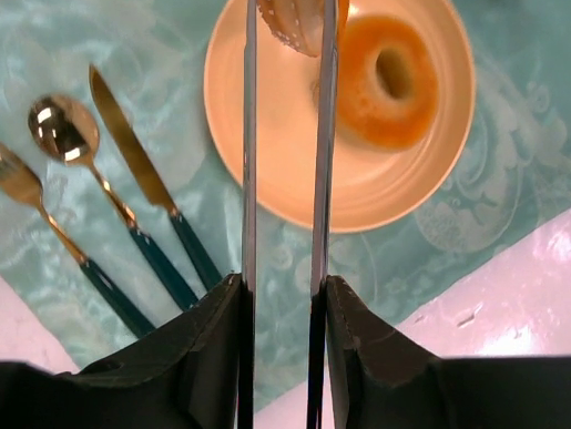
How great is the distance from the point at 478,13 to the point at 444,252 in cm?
19.1

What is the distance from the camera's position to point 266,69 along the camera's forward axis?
1.034ft

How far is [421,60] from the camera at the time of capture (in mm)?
302

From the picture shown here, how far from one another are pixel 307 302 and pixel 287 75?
172mm

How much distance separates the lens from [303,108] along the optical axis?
0.33m

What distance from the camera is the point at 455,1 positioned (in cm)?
33.7

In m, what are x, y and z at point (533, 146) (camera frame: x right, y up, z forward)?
(0.210, 0.057, 0.360)

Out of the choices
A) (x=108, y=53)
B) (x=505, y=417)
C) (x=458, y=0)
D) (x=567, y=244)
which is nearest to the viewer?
(x=505, y=417)

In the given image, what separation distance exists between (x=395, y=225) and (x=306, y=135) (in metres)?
0.10

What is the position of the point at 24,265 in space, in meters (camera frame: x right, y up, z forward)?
(-0.186, -0.037, 0.311)

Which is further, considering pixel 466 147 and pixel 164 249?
pixel 466 147

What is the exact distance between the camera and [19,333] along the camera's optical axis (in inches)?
12.55

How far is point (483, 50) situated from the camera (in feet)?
1.13

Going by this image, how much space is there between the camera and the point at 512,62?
35.0 cm

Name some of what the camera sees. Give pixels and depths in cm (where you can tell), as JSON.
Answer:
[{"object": "ring-shaped bagel", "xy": [388, 80]}, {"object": "plate", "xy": [386, 192], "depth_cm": 33.5}]

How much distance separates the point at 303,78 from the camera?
0.32m

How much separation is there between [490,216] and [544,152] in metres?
0.07
